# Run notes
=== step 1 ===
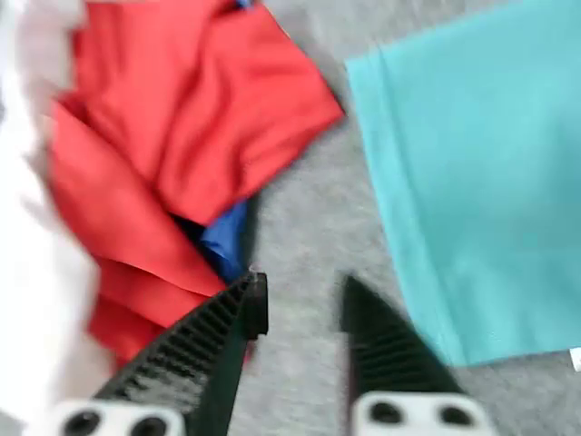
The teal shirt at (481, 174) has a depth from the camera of 19.5 centimetres.
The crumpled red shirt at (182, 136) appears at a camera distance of 22.0 centimetres.
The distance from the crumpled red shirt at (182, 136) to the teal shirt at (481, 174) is 15.0 centimetres.
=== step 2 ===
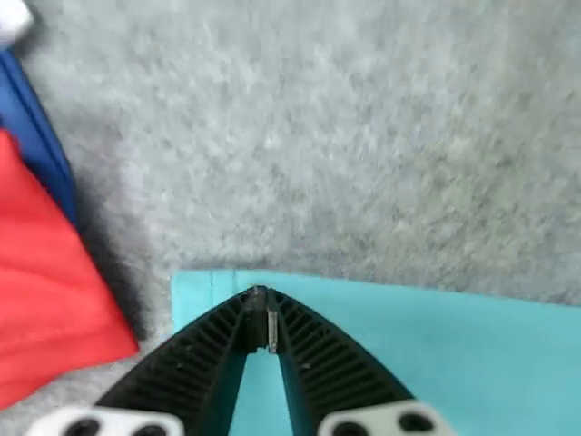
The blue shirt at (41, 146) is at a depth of 11.9 centimetres.
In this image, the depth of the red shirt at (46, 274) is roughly 11.1 centimetres.
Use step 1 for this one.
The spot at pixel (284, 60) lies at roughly 21.4 centimetres from the camera.
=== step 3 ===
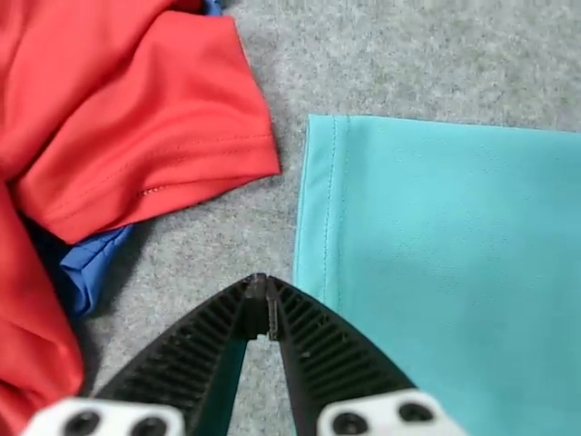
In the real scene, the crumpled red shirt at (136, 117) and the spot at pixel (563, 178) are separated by 18.6 centimetres, point to point.
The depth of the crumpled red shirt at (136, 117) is 17.7 centimetres.
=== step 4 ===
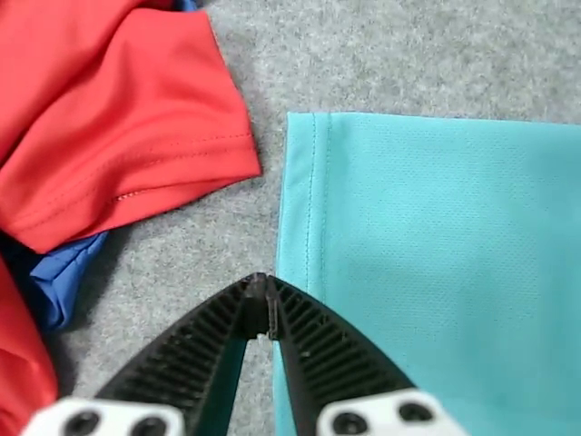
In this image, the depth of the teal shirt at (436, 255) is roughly 17.0 centimetres.
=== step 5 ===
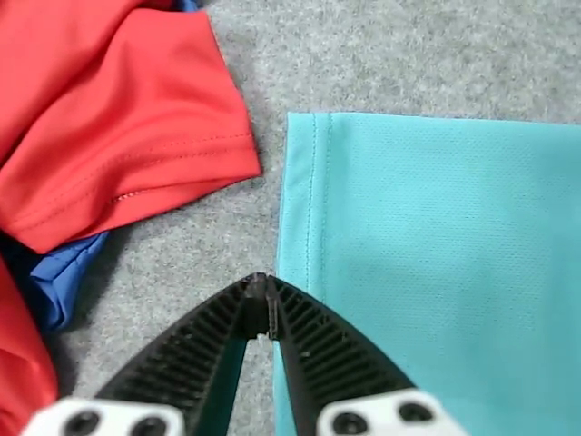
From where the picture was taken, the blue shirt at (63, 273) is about 16.7 centimetres away.
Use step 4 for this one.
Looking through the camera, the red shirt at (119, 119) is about 17.0 centimetres away.
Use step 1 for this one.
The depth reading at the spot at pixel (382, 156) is 21.3 centimetres.
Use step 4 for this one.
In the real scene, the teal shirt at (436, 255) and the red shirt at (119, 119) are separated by 14.2 centimetres, point to point.
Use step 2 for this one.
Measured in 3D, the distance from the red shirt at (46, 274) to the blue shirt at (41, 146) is 3.7 centimetres.
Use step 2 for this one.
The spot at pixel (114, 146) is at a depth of 12.5 centimetres.
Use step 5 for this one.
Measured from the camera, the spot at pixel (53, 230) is 16.4 centimetres away.
